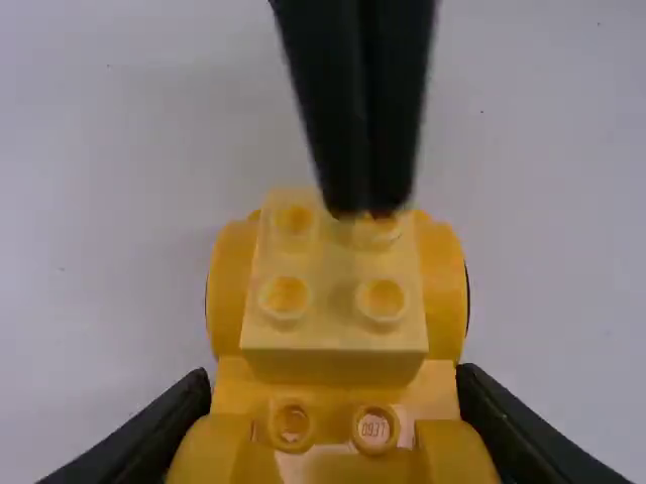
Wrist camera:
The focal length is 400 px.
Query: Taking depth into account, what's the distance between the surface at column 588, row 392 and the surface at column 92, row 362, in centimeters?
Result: 13.4 cm
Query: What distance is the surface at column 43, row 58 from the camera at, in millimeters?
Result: 177 mm
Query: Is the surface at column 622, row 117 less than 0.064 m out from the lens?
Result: no
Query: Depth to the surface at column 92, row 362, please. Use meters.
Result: 0.108 m
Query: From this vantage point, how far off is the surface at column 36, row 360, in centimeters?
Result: 10.8 cm
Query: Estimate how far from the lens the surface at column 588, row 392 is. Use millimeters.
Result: 103 mm
